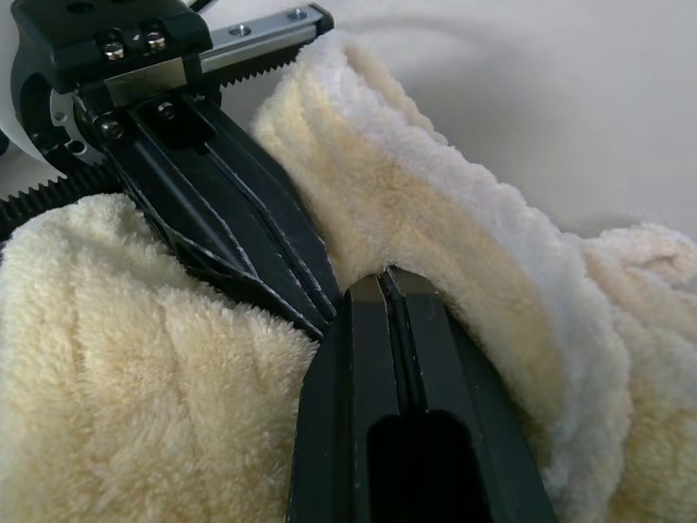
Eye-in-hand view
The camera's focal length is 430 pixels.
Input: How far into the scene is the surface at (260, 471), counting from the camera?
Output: about 65mm
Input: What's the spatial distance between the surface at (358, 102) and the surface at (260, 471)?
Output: about 70mm
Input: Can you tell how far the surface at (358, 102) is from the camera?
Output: about 87mm
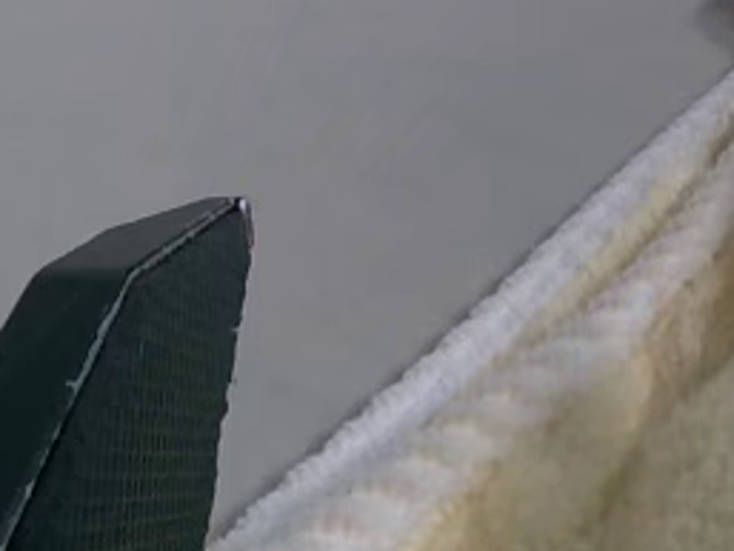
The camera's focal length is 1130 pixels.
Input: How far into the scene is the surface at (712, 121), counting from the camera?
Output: about 185mm
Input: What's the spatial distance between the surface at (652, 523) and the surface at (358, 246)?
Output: about 66mm
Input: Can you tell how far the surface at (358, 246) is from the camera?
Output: about 174mm
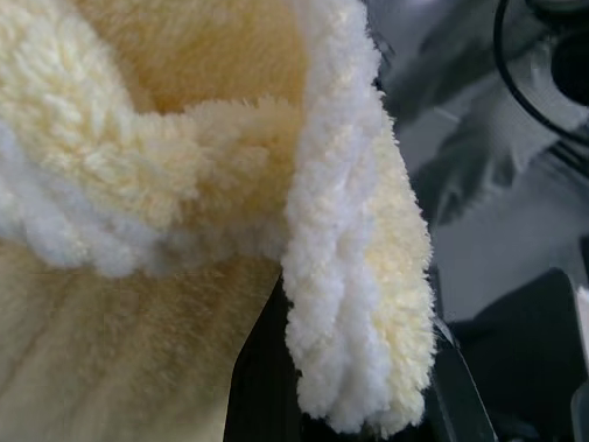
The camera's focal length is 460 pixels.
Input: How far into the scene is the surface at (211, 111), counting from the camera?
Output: about 64mm
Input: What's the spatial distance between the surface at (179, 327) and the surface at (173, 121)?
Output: about 42mm
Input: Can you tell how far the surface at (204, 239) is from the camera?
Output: about 65mm
